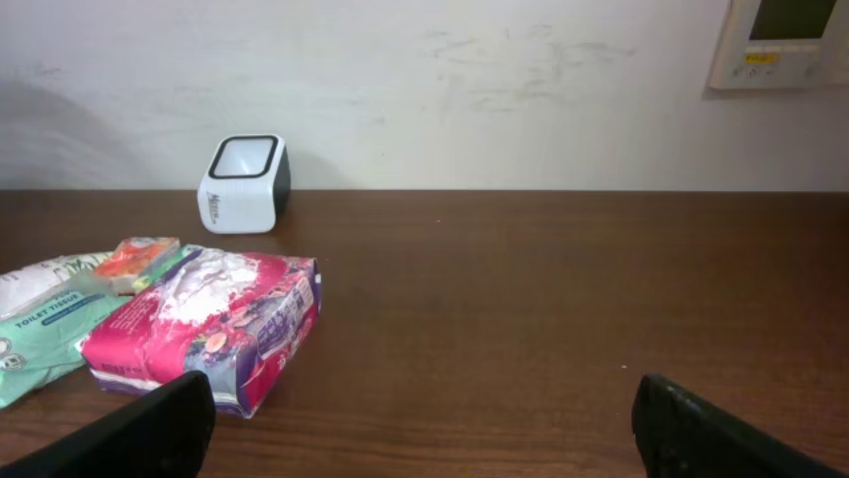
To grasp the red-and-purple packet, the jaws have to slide left.
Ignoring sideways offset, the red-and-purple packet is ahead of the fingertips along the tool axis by 0.17 m.
